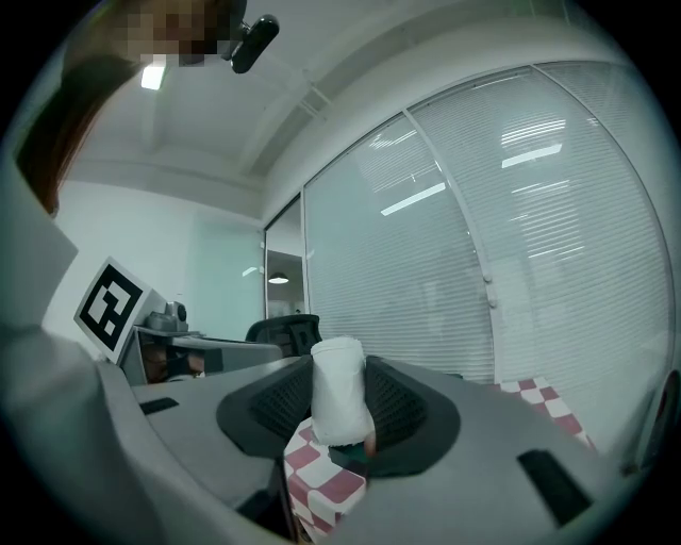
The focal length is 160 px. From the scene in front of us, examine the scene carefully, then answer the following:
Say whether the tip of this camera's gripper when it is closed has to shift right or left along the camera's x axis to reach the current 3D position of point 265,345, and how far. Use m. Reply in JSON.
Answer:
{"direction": "left", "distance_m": 0.067}

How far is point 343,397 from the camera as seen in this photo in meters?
0.096

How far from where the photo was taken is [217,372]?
95mm

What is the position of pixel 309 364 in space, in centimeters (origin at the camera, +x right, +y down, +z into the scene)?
(-2.3, 6.3, 10.1)

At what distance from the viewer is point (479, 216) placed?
52.5 centimetres

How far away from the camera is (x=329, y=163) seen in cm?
120.9

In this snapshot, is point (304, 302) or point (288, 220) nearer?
point (304, 302)

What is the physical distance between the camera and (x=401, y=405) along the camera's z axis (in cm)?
6.6

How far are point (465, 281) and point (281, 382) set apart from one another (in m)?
0.719

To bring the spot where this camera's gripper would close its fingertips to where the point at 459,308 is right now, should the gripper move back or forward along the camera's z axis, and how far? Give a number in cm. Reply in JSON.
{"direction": "forward", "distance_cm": 45.2}

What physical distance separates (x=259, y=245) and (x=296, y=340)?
70.28 inches

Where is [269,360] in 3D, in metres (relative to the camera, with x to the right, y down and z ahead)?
(-0.070, 0.084, 0.136)

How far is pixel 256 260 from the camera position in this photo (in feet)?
6.007

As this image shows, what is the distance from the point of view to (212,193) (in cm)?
161.9

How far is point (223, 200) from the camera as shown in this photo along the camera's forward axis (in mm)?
1724

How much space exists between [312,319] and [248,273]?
58.30 inches

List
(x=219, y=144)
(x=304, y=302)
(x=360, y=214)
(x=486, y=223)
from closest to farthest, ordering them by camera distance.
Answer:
1. (x=486, y=223)
2. (x=360, y=214)
3. (x=304, y=302)
4. (x=219, y=144)

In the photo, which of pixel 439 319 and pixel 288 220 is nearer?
pixel 439 319

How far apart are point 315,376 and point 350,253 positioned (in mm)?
886

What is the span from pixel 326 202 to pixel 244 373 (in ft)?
4.172

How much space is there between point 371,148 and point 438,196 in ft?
2.101

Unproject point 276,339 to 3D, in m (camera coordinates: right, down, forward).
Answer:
(-0.221, 0.222, 0.494)

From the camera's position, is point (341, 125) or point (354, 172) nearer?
point (354, 172)

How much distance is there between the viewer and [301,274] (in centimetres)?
135.8

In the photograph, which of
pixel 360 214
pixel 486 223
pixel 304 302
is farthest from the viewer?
pixel 304 302

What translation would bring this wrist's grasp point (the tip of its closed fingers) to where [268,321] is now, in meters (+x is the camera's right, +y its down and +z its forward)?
(-0.233, 0.107, 0.380)

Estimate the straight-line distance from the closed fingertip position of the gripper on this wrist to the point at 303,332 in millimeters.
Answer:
457
